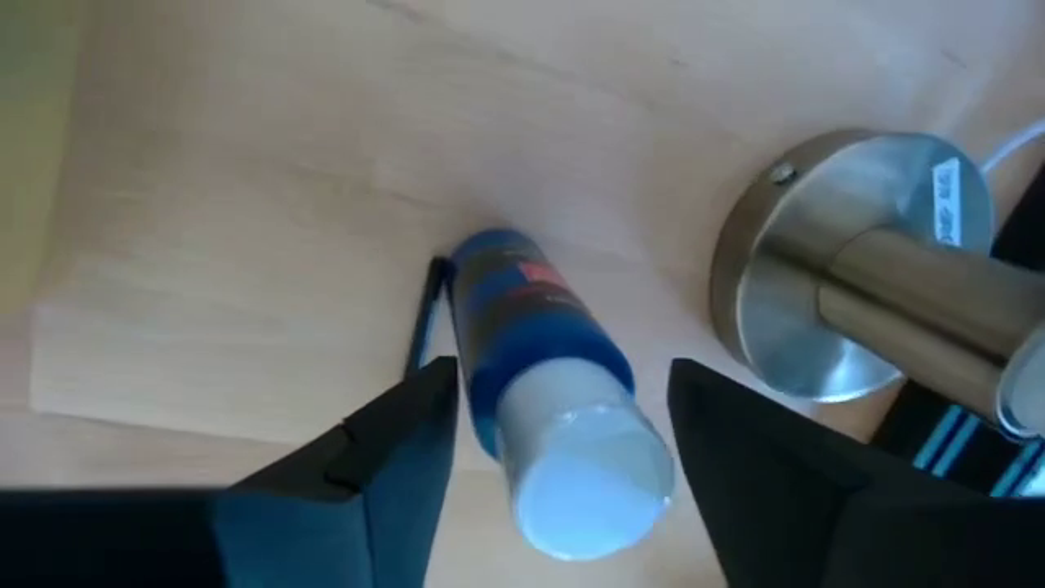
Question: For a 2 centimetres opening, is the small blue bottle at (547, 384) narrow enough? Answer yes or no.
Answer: no

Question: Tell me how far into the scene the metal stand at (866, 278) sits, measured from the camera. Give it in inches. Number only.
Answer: 6.3

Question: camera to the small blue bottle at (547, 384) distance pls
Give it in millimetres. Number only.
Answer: 90

